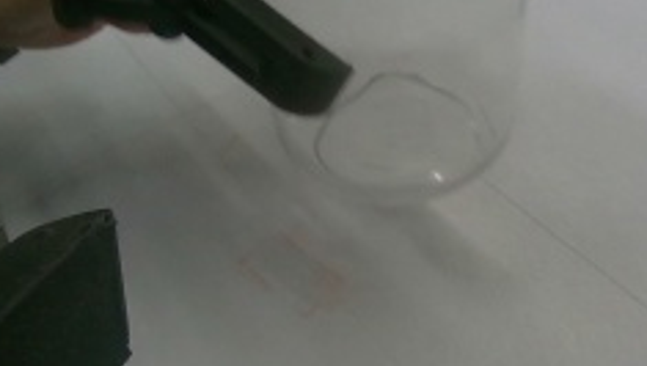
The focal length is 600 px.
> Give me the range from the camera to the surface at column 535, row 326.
~231 mm
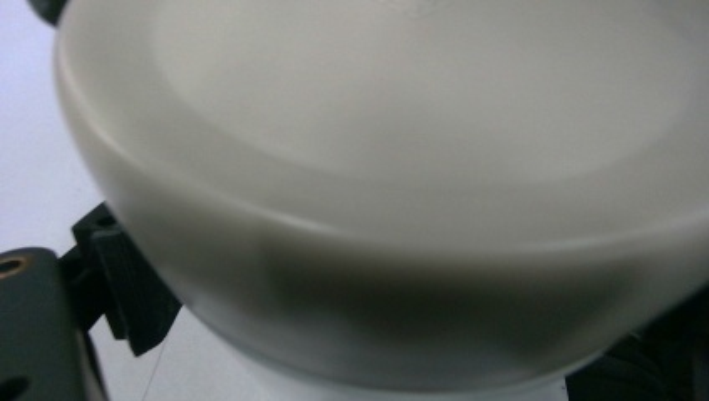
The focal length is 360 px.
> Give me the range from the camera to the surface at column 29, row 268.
~67 mm
